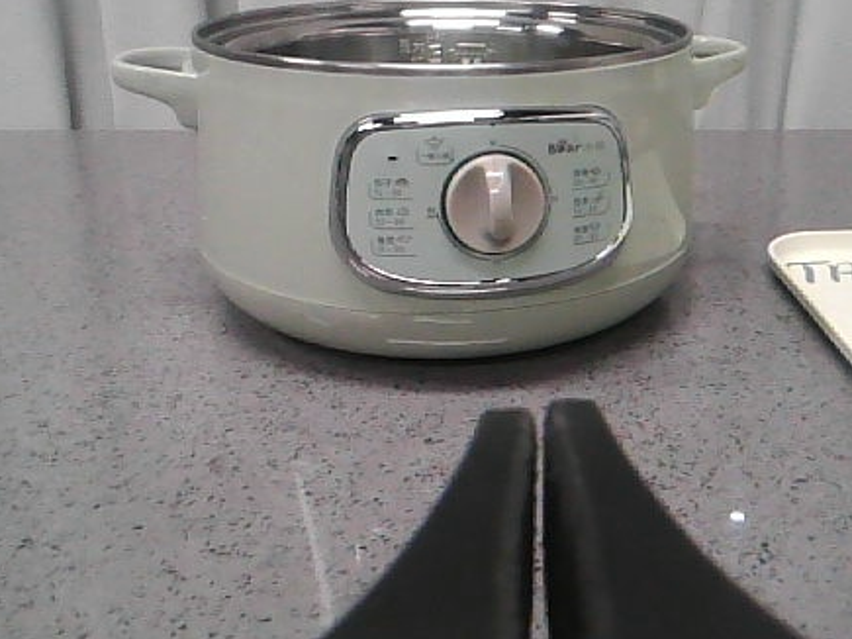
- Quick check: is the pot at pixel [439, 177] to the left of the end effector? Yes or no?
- Yes.
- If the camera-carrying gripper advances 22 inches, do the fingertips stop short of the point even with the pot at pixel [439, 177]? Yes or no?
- No.
